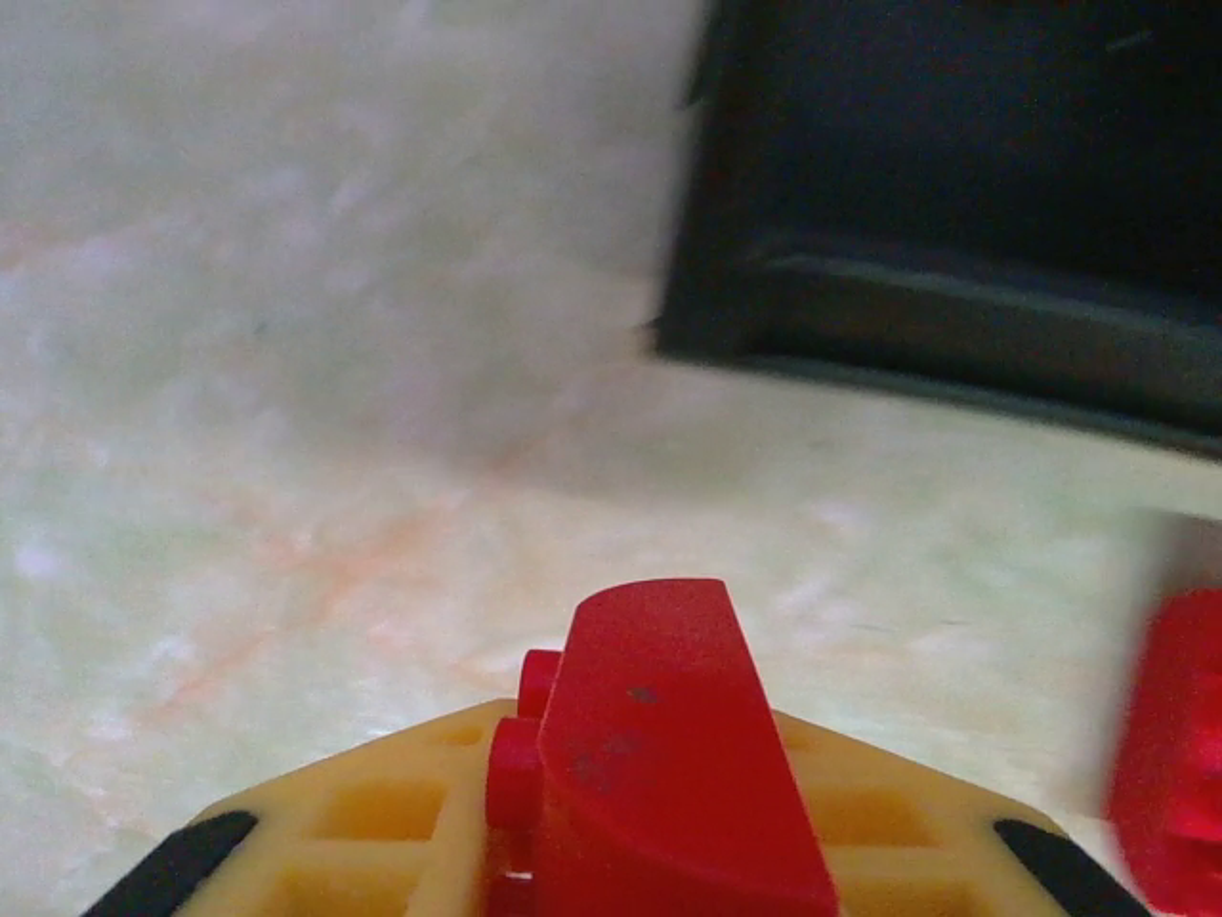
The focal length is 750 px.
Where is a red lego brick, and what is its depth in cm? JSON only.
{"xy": [659, 736], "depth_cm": 6.5}
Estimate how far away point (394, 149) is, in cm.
14.8
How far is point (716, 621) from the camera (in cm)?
8.8
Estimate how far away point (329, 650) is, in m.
0.155
